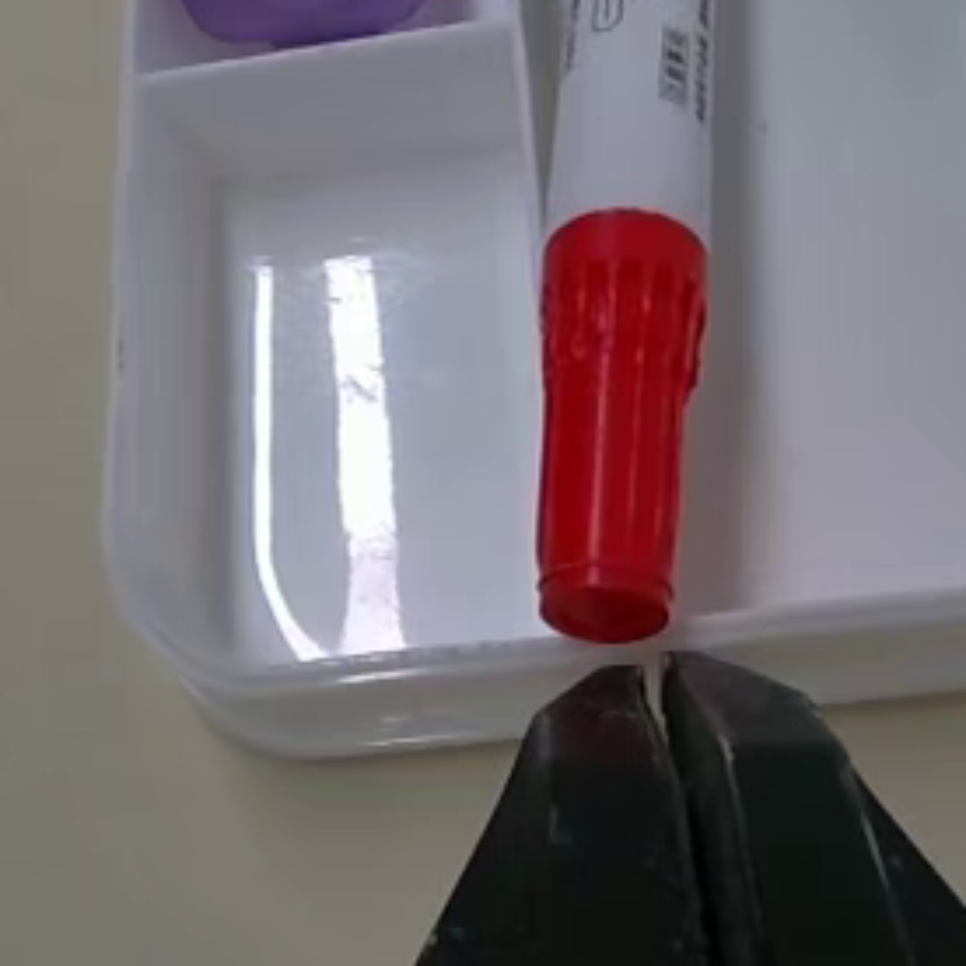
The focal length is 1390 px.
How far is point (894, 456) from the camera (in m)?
0.124
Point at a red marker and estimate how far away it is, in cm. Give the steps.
Position in the image: (631, 162)
Endpoints: (554, 179), (708, 185)
Apparent span = sqrt((708 - 554)^2 + (185 - 179)^2) = 154 px
True span ≈ 1.3 cm
Depth = focal length * true span / apparent span = 1390 * 1.3 / 154 = 11.7 cm
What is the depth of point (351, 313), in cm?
13.5
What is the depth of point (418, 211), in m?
0.138
